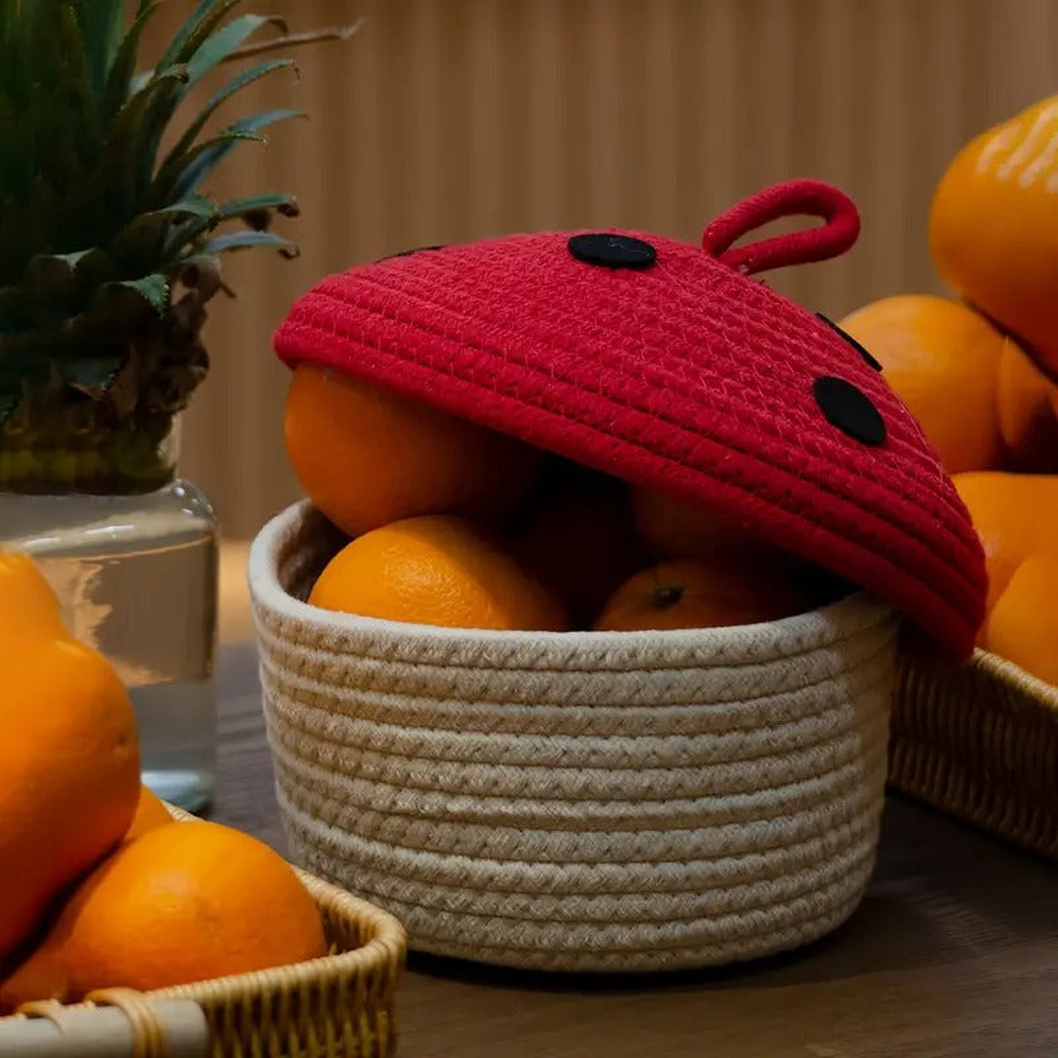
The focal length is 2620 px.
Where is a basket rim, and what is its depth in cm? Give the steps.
Pixel: (495, 636)
Endpoints: (251, 589), (892, 615)
Apparent size = √((892 - 251)² + (615 - 589)²) = 642 px
True size ≈ 17.6 cm
Depth = focal length × true size / apparent size = 2620 × 17.6 / 642 = 71.8 cm
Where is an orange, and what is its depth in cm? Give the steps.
Pixel: (435, 579)
Endpoints: (327, 566), (560, 603)
Apparent size = √((560 - 327)² + (603 - 566)²) = 236 px
True size ≈ 6.6 cm
Depth = focal length × true size / apparent size = 2620 × 6.6 / 236 = 73.3 cm
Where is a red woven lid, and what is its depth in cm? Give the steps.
Pixel: (672, 382)
Endpoints: (333, 277), (968, 520)
Apparent size = √((968 - 333)² + (520 - 277)²) = 680 px
True size ≈ 18.7 cm
Depth = focal length × true size / apparent size = 2620 × 18.7 / 680 = 72.0 cm
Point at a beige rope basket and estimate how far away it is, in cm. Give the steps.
Pixel: (578, 773)
Endpoints: (271, 730), (880, 815)
Apparent size = √((880 - 271)² + (815 - 730)²) = 615 px
True size ≈ 16.7 cm
Depth = focal length × true size / apparent size = 2620 × 16.7 / 615 = 71.1 cm
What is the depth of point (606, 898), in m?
0.708
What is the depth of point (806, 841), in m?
0.728
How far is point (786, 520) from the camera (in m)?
0.700
